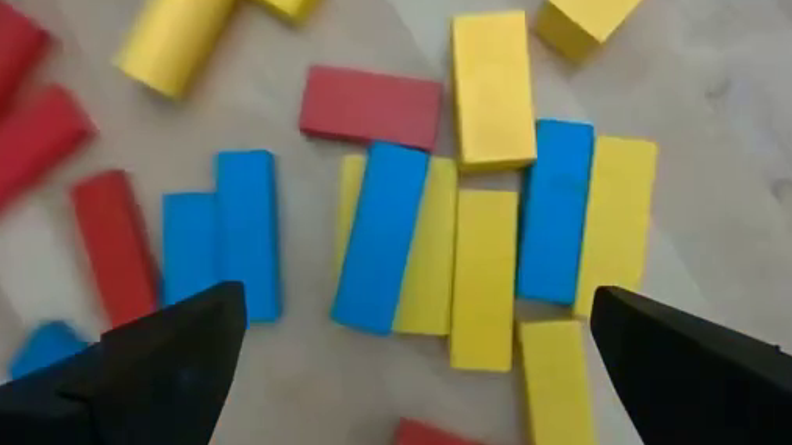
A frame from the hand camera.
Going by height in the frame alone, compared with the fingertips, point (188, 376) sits lower.
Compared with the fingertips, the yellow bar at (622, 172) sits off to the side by 4 in right.
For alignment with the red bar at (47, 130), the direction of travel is left.
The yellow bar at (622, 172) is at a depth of 8 in.
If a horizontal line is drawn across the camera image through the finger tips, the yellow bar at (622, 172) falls above it.
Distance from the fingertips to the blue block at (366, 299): 4 in.
